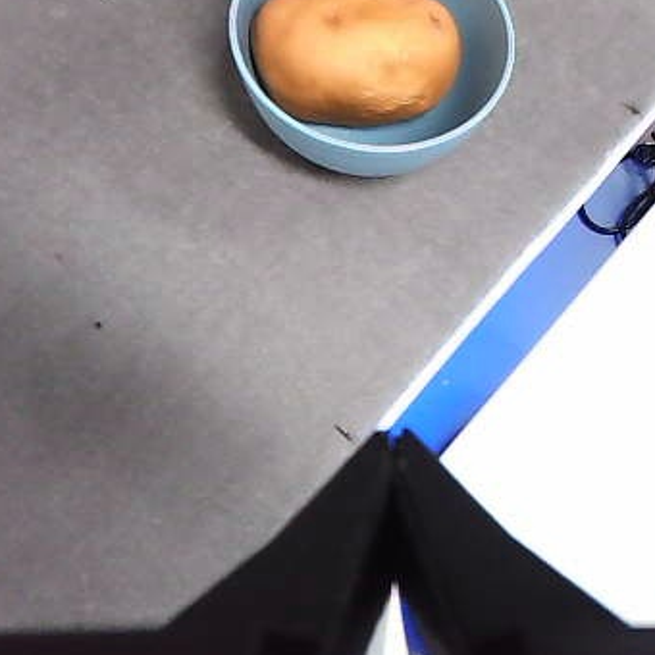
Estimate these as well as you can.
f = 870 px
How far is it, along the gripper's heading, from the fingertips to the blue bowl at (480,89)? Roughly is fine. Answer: 0.28 metres in the pointing direction.
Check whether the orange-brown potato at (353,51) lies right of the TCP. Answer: No
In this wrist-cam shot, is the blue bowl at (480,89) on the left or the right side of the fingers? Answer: Easy: right.
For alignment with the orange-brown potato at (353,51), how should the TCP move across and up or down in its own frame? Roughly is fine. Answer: Move the gripper 0.02 metres to the left and 0.03 metres up.
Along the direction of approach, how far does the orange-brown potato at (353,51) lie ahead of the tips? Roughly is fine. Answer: Something like 0.28 metres.
